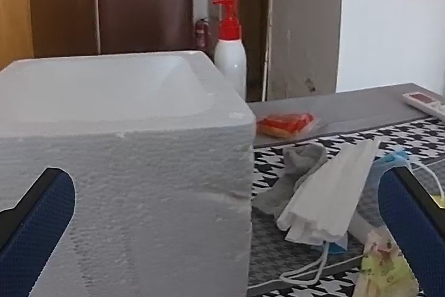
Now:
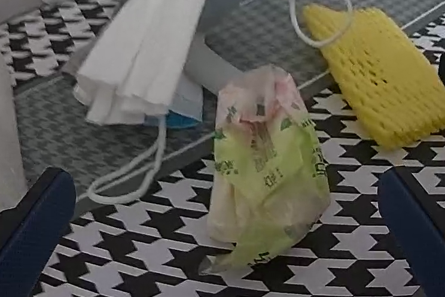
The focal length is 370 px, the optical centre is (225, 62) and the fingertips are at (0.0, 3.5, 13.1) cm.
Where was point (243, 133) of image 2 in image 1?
[377, 257]
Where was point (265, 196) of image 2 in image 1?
[387, 286]
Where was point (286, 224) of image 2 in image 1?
out of view
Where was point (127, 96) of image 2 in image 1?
[318, 228]
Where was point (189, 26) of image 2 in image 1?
[357, 195]
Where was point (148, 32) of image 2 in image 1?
[331, 193]
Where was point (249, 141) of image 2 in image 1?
[379, 261]
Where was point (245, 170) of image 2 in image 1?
[376, 274]
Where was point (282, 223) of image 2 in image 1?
out of view
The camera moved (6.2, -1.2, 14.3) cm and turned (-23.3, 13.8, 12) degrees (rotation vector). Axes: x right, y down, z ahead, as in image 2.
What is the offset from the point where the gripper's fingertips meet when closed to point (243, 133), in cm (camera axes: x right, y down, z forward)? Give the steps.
In image 1: (377, 257)
Lens distortion: too large to triangulate
Depth by eye ≈ 15.4 cm
Right of the camera = (x - centre x) · depth / focal length = (243 - 225) · 15.4 / 370 = 0.7 cm
Down from the camera = (y - centre y) · depth / focal length = (133 - 62) · 15.4 / 370 = 3.0 cm
From the fingertips = (right, down, depth) - fingertips = (0.7, 3.0, 15.4) - (0.0, 3.5, 13.1) = (0.7, -0.5, 2.3) cm
Between the fingers? no
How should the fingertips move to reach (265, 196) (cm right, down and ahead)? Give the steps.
In image 1: (387, 286)
Lens distortion: too large to triangulate
Depth by eye ≈ 12.7 cm
Right of the camera ≈ 1.4 cm
Down from the camera ≈ 4.9 cm
From the fingertips = (right, down, depth) - fingertips = (1.4, 4.9, 12.7) - (0.0, 3.5, 13.1) = (1.4, 1.4, -0.4) cm
Between the fingers? maybe
